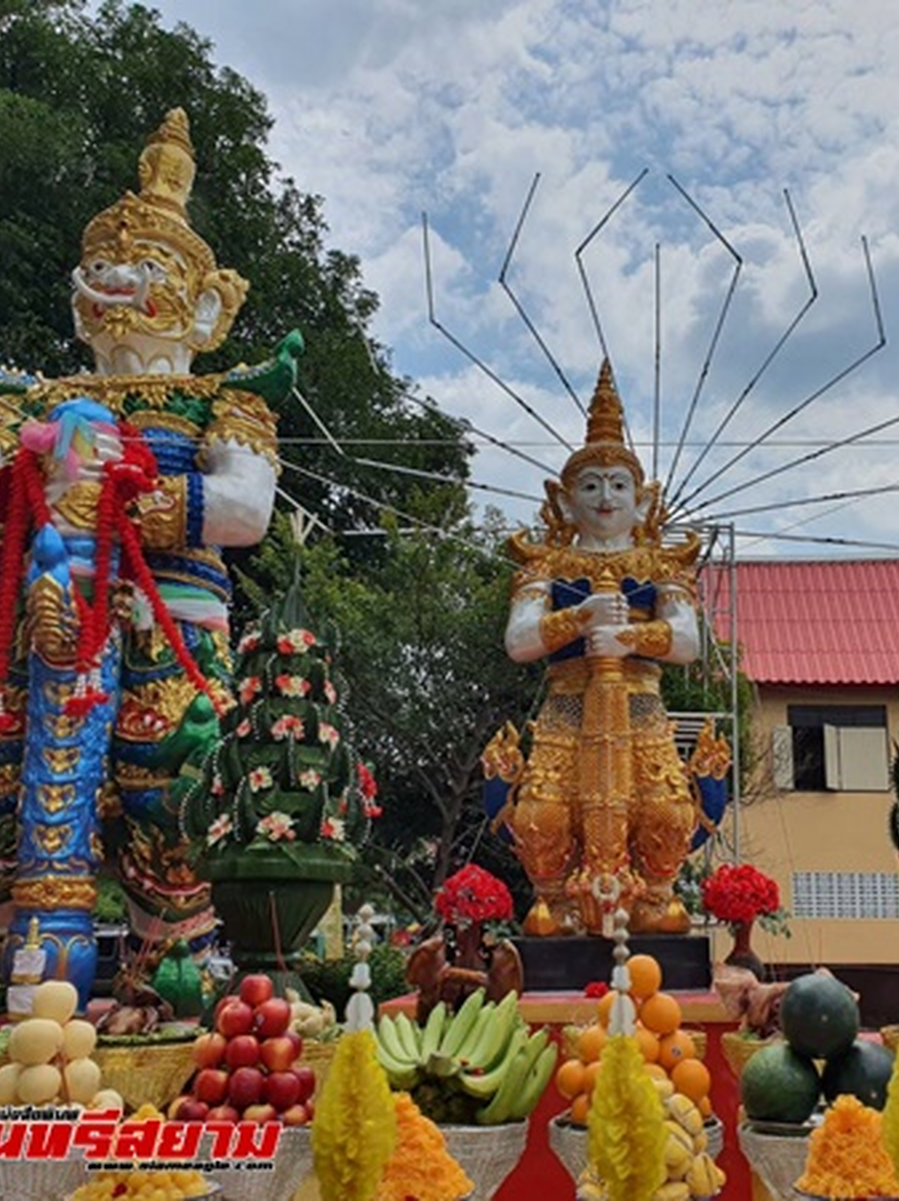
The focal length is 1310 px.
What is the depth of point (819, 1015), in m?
3.338
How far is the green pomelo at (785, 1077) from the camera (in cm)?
328.3
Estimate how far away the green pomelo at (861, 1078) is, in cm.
334.6
